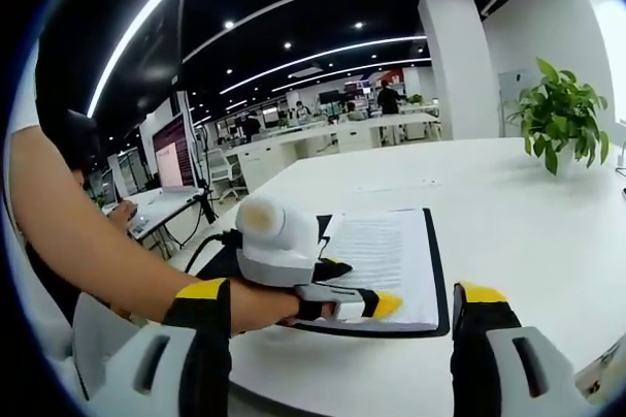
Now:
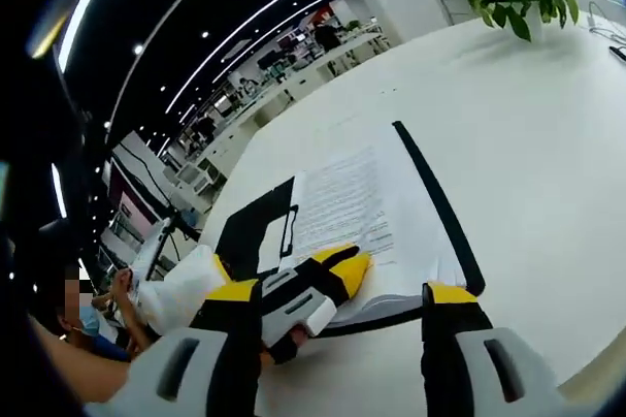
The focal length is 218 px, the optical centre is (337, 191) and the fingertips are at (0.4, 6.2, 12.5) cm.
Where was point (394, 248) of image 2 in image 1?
[398, 290]
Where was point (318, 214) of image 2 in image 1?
[344, 249]
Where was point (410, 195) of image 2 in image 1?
[420, 264]
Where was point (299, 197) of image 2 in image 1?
[332, 232]
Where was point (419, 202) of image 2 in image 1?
[424, 269]
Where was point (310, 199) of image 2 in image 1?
[341, 237]
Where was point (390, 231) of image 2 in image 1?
[400, 279]
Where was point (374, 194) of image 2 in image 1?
[394, 253]
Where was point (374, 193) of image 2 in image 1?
[394, 252]
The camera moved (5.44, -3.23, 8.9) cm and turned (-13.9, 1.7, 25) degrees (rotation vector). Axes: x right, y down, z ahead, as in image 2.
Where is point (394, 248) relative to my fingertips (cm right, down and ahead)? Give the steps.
Match in image 1: (398, 290)
Lens distortion: too large to triangulate
Depth by eye ~ 20.1 cm
Right of the camera ~ 5.5 cm
Down from the camera ~ 5.5 cm
Offset = (right, down, depth) - fingertips = (5.5, 5.5, 20.1) - (0.4, 6.2, 12.5) = (5.1, -0.7, 7.6) cm
Is that point where the fingertips would close? no
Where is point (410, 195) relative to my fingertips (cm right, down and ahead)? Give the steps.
Match in image 1: (420, 264)
Lens distortion: too large to triangulate
Depth by eye ~ 23.5 cm
Right of the camera ~ 8.2 cm
Down from the camera ~ 0.4 cm
Offset = (right, down, depth) - fingertips = (8.2, 0.4, 23.5) - (0.4, 6.2, 12.5) = (7.8, -5.8, 11.0) cm
Is that point where the fingertips would close? no
